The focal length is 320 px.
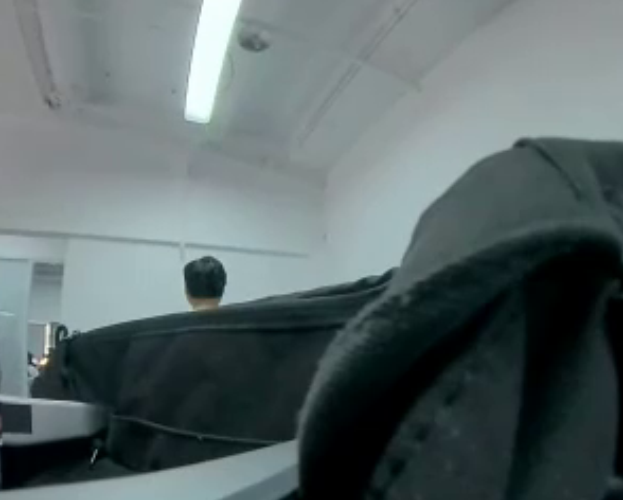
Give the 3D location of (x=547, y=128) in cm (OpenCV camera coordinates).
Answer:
(104.8, -60.3, 118.4)

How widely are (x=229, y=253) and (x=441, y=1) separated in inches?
99.36

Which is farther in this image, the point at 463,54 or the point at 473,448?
the point at 463,54

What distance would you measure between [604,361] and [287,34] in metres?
2.237

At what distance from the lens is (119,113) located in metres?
2.830

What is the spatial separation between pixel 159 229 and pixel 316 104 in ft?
5.587

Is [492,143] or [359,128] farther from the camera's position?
[359,128]

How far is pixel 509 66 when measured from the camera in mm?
1401

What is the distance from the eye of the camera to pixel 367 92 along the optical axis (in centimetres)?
233.5

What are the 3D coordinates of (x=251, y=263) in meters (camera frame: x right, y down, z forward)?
(-0.561, 0.123, 3.038)

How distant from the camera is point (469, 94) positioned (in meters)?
1.666

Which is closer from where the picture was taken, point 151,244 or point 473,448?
point 473,448

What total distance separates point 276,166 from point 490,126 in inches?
88.91

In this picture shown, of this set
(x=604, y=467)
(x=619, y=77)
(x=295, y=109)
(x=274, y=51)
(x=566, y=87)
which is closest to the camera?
(x=604, y=467)

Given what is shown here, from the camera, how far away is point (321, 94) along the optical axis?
2524 millimetres

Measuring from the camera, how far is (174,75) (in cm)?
244.5

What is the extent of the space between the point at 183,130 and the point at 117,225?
3.418ft

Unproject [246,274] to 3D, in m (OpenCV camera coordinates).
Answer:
(-0.595, 0.217, 3.001)

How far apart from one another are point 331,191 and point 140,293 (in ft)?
6.560

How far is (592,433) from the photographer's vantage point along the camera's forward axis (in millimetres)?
54

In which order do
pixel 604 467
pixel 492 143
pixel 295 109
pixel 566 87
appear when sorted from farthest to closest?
pixel 295 109
pixel 492 143
pixel 566 87
pixel 604 467

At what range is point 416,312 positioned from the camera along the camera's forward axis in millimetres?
66

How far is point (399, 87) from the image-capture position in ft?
7.334
